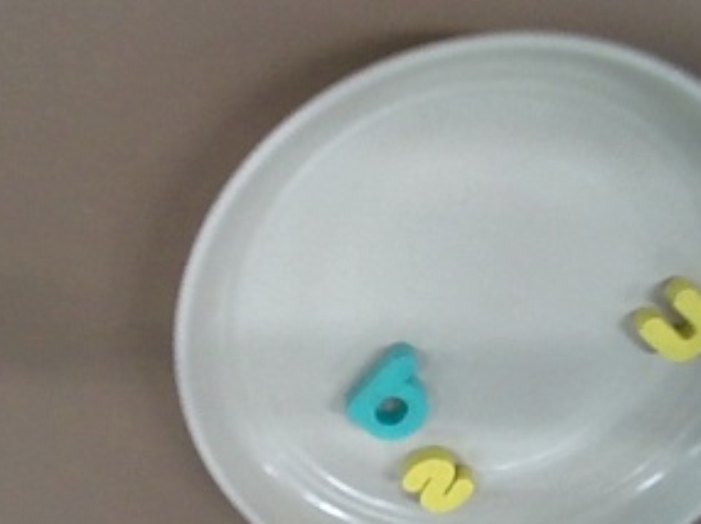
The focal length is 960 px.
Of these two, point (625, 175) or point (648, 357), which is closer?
point (625, 175)

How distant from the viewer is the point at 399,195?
0.964ft

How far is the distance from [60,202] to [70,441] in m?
0.088

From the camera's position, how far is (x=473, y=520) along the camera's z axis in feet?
1.113

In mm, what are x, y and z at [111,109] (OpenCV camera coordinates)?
(-71, -45, 286)

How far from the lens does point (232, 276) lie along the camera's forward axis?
29.1 centimetres

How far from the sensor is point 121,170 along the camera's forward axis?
0.962ft

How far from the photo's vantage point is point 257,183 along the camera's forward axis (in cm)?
27.3

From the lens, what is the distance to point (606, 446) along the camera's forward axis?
0.332 metres

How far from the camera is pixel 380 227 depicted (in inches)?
11.71

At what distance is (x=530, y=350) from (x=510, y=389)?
0.016 m

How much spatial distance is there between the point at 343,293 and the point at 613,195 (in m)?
0.090

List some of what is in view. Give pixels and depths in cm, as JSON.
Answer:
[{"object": "cream-beige plate", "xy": [507, 146], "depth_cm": 28.9}]

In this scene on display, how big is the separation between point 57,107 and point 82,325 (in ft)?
0.237

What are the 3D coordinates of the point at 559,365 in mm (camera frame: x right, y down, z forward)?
(71, 35, 321)

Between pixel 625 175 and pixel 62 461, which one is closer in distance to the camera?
pixel 625 175

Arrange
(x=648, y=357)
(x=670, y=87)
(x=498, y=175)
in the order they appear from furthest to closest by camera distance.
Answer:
(x=648, y=357), (x=498, y=175), (x=670, y=87)

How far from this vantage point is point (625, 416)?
1.077 ft
